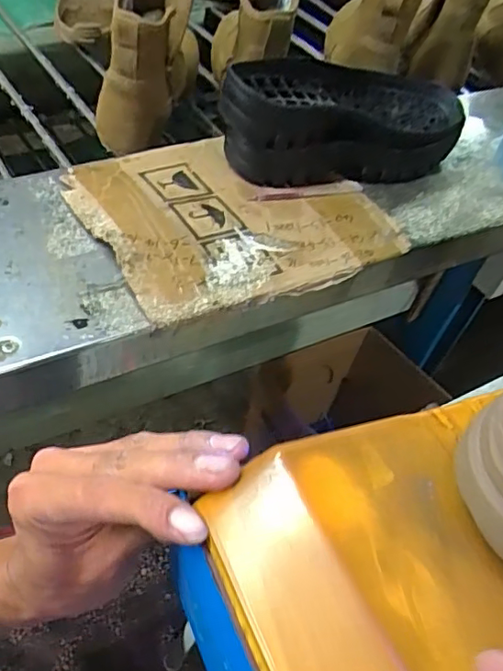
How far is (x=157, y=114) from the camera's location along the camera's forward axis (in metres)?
0.717

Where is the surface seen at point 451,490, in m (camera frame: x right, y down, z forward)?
(0.075, 0.061, 0.214)

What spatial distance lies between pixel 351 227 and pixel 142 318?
24.8 centimetres

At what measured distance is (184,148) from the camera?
25.32 inches

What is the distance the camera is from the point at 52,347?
0.420m

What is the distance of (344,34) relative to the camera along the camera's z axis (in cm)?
91.0

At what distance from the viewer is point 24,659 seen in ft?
2.703

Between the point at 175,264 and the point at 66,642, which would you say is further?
the point at 66,642

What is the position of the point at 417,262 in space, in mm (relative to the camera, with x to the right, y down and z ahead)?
(163, -63, 624)

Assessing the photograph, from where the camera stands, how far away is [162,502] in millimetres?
208

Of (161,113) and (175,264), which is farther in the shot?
(161,113)

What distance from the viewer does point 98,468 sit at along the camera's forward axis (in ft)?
0.766

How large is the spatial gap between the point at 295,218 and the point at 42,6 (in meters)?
0.699

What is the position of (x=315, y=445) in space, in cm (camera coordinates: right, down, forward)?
(2.4, 4.5, 21.8)

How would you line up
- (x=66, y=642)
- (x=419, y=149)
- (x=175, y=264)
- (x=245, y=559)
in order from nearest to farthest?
(x=245, y=559) < (x=175, y=264) < (x=419, y=149) < (x=66, y=642)

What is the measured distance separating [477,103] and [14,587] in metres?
0.876

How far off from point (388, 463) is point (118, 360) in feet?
0.961

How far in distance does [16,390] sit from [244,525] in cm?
28.9

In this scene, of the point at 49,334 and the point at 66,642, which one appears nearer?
the point at 49,334

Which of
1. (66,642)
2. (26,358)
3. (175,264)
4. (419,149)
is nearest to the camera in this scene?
(26,358)

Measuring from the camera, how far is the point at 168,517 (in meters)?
0.203

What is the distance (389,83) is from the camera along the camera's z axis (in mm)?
735

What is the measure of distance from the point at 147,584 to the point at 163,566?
47mm
